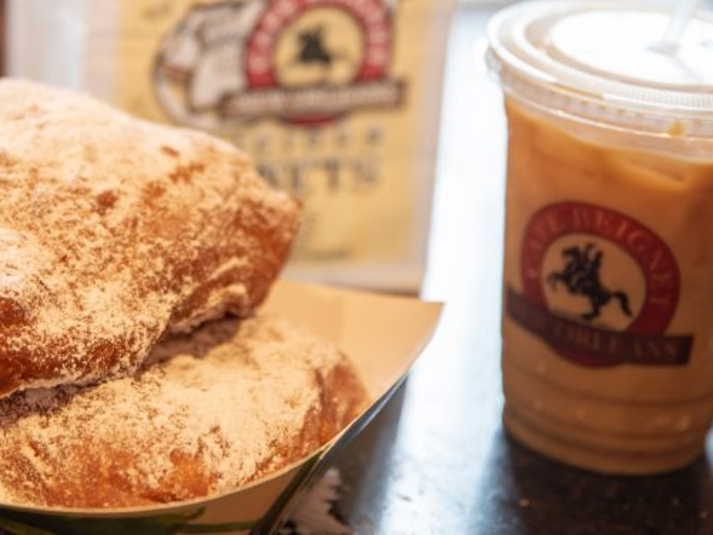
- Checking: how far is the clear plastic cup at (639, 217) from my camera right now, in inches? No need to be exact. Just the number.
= 24
